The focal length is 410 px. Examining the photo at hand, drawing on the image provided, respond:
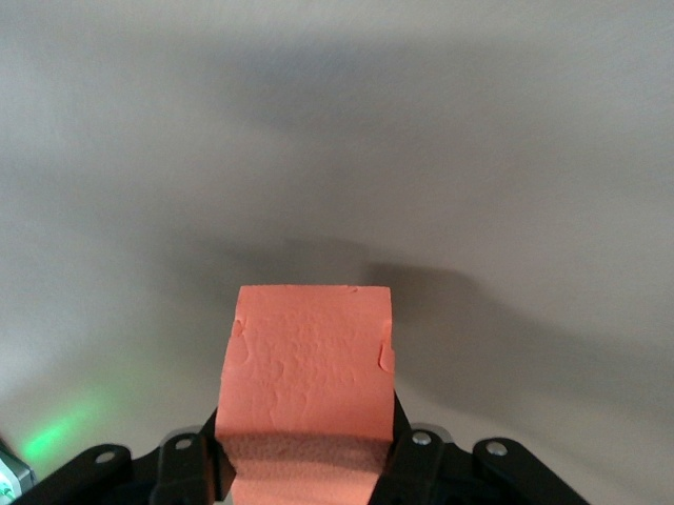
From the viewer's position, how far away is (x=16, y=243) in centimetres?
33.2

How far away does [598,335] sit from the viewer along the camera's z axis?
0.17 meters

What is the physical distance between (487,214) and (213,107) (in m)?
0.14

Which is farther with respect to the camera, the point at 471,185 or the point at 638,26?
the point at 471,185

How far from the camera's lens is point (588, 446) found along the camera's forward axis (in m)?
0.19

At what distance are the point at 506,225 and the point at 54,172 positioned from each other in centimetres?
28.9

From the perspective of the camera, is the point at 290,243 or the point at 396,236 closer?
the point at 396,236

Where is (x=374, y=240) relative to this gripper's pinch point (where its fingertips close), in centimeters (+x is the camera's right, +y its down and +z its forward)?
(2.8, -6.6, 3.4)

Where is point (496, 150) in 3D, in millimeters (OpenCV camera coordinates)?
(62, -41, 161)

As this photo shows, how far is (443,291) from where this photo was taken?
193mm

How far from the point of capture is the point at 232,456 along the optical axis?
0.407ft

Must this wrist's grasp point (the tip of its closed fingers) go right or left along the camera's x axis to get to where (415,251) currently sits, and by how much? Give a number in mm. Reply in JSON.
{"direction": "right", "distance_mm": 46}

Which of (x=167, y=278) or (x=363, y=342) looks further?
(x=167, y=278)

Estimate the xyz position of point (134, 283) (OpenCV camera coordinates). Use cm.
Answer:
(-14.6, 2.1, 28.7)

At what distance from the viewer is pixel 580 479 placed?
201 mm

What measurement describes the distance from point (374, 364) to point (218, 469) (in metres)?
0.06

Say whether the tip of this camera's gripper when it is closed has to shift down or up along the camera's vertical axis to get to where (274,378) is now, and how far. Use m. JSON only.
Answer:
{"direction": "up", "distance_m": 0.022}

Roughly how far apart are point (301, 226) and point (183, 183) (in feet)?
0.26

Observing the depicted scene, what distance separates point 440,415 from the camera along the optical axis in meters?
0.22

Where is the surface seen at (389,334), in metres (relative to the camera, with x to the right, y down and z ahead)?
(0.016, 0.026, 0.131)

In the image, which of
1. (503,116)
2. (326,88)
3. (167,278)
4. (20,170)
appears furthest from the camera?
(20,170)

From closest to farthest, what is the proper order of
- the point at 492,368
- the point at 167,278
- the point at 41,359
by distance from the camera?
1. the point at 492,368
2. the point at 167,278
3. the point at 41,359

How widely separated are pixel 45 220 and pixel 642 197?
36.5 cm

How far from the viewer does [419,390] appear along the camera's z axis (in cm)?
22.2

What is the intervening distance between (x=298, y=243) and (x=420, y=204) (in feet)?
0.23

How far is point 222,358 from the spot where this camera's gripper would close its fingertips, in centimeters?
13.3

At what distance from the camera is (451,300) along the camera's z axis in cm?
19.3
